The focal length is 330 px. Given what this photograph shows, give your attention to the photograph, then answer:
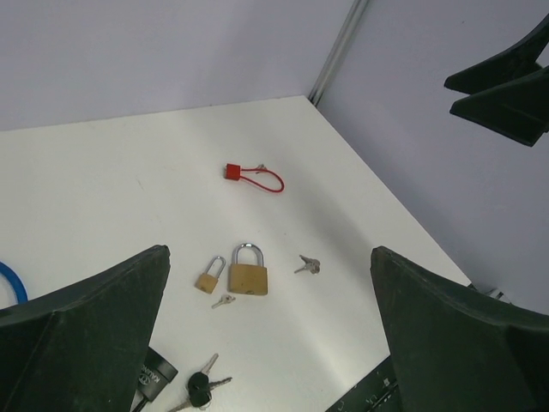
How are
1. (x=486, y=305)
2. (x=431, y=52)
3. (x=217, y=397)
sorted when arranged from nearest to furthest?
(x=486, y=305) → (x=217, y=397) → (x=431, y=52)

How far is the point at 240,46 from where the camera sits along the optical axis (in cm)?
76.6

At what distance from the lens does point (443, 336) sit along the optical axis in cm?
8.6

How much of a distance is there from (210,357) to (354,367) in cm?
24.4

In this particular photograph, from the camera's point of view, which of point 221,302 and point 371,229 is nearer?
point 221,302

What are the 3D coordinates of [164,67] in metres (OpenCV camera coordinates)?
(-0.236, -0.302, 0.697)

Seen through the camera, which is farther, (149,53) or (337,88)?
(337,88)

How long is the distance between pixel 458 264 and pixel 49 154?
0.961 meters

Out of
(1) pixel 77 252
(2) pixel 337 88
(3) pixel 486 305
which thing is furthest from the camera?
(2) pixel 337 88

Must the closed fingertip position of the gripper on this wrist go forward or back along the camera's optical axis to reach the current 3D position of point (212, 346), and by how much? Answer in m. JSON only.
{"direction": "forward", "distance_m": 0.359}

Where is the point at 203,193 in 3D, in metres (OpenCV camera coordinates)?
(-0.148, -0.035, 0.680)

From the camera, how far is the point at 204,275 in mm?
563

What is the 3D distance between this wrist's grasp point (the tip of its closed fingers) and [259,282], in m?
0.446

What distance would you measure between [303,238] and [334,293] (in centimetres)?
12.8

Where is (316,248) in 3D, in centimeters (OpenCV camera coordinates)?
(8.4, 7.7, 68.9)

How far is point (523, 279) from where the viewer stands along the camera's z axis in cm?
74.6

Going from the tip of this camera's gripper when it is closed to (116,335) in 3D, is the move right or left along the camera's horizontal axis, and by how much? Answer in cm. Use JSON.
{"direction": "left", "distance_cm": 4.4}

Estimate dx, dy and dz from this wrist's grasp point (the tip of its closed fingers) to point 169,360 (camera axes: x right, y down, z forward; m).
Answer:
(-0.150, 0.198, 0.328)

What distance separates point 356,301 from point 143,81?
2.053ft

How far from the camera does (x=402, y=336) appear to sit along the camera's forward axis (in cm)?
11.2

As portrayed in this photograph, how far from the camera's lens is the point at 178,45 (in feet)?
2.226

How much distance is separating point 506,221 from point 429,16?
0.490m

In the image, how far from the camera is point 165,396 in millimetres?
449

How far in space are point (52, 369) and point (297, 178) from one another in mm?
742

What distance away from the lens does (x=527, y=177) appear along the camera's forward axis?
0.683m

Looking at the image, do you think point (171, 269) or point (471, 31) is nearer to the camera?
point (171, 269)

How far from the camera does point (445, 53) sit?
737 millimetres
